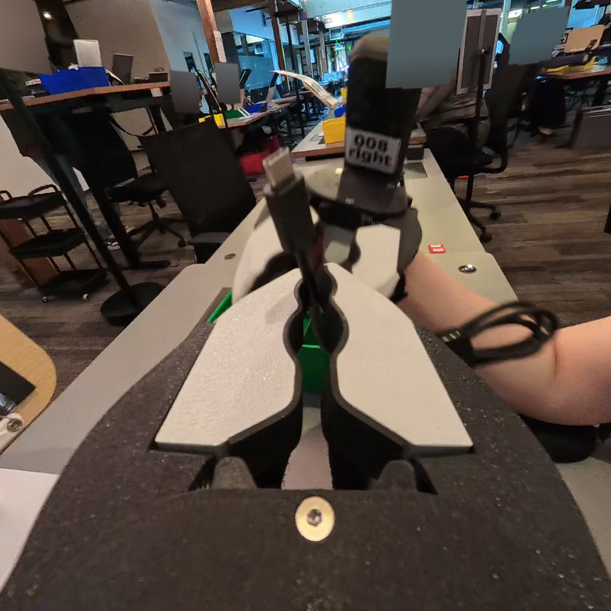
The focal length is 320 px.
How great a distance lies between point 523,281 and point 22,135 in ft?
11.056

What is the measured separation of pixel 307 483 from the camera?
1.219 ft

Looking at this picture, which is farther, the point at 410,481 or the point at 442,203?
the point at 442,203

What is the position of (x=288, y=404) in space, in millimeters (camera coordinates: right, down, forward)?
(-3, 21, 73)

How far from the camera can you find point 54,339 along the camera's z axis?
2.033m

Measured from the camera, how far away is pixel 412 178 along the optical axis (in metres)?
1.313

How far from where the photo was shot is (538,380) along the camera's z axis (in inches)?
13.22

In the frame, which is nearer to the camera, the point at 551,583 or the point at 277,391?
the point at 551,583

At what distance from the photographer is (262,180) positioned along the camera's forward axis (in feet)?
14.667

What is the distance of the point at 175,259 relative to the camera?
2.693 m

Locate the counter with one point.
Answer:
(476, 282)

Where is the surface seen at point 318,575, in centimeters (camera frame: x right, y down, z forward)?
(0.2, 3.6, 4.5)

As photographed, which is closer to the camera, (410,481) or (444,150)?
(410,481)

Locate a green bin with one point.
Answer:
(311, 361)

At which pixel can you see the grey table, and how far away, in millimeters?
(168,307), 736 millimeters

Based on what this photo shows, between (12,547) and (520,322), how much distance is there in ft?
1.937

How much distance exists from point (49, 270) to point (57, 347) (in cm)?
94.4

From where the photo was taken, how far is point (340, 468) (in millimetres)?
368

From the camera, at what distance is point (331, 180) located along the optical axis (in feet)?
0.758

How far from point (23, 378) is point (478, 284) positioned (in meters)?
0.693
